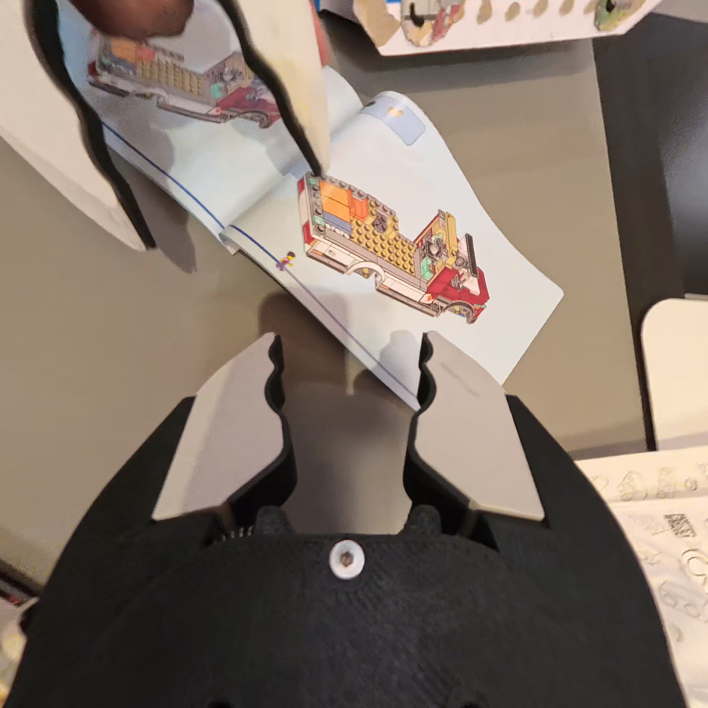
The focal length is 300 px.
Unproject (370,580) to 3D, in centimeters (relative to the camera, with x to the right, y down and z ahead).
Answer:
(0.3, 3.6, 4.7)

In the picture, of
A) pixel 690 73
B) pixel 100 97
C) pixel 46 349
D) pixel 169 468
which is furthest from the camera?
pixel 690 73

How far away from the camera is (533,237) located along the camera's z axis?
0.667 ft

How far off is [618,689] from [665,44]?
0.438 m

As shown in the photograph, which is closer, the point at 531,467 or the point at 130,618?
the point at 130,618

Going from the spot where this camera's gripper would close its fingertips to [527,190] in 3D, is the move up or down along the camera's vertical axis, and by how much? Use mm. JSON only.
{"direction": "up", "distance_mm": 107}

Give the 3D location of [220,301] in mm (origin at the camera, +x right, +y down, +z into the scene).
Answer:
(-75, -30, 168)

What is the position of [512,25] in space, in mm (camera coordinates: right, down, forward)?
(95, -196, 177)

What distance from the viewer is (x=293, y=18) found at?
0.096 meters

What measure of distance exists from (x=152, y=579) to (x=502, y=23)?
290mm

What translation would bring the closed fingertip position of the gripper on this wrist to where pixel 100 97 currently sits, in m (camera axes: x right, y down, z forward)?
(-0.146, -0.141, 0.028)

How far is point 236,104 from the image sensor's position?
0.175 metres

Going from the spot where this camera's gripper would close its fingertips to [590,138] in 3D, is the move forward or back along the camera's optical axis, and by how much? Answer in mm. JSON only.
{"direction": "forward", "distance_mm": 80}

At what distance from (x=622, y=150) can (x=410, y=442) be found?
30.0 centimetres

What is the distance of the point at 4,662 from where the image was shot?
10.9cm

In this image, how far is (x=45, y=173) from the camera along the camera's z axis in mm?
95

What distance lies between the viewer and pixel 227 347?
164mm

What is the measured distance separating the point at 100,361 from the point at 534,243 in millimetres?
271

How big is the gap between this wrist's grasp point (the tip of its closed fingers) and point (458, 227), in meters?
0.102

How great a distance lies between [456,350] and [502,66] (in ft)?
0.833

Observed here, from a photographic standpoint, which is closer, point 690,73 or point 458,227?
point 458,227

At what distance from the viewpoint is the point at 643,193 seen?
0.222 m

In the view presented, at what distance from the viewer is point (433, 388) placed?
9.3 cm

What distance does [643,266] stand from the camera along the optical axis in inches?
8.33

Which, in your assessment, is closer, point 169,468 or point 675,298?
point 169,468

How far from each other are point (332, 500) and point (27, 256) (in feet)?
0.681

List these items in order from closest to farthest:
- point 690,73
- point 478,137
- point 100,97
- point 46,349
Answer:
point 46,349, point 100,97, point 478,137, point 690,73
